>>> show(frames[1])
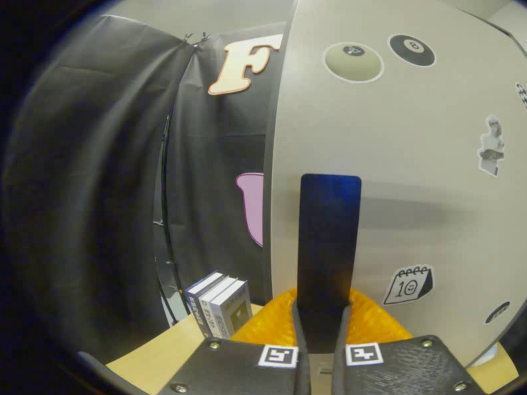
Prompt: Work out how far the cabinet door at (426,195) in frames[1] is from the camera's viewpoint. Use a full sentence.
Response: The camera is separated from the cabinet door at (426,195) in frames[1] by 11.9 centimetres.

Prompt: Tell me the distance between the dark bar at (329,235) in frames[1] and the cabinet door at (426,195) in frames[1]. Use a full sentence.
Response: The segment joining the dark bar at (329,235) in frames[1] and the cabinet door at (426,195) in frames[1] has a length of 8.4 centimetres.

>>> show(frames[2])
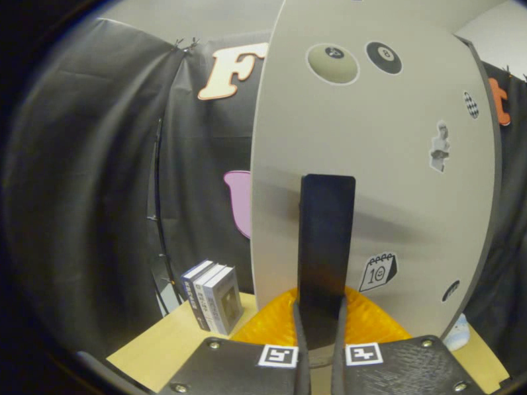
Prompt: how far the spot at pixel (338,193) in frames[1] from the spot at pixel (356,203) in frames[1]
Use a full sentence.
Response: The distance from the spot at pixel (338,193) in frames[1] to the spot at pixel (356,203) in frames[1] is 1.1 centimetres.

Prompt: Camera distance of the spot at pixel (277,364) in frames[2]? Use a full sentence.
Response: The distance from the camera to the spot at pixel (277,364) in frames[2] is 5.3 centimetres.

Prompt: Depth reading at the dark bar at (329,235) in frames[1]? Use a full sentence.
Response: In camera coordinates, the dark bar at (329,235) in frames[1] has a depth of 10.2 centimetres.

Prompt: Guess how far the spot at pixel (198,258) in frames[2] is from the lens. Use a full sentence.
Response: The spot at pixel (198,258) in frames[2] lies at roughly 68.2 centimetres from the camera.

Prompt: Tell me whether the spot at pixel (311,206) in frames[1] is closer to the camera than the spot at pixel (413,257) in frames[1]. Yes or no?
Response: yes

